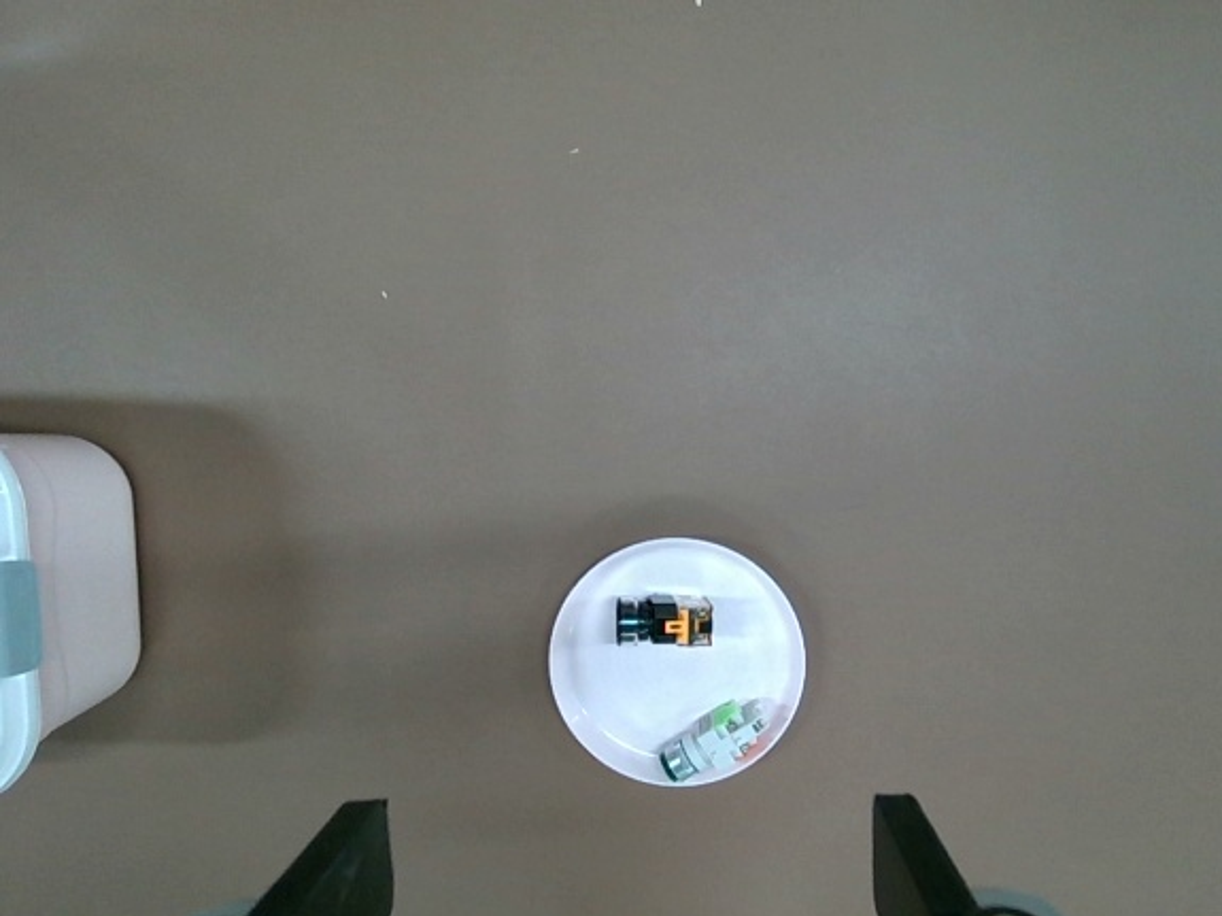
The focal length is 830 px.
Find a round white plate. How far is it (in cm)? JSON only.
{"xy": [634, 696], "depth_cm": 60.9}
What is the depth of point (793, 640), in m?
0.593
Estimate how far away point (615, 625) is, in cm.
60.5
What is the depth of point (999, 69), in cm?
55.3
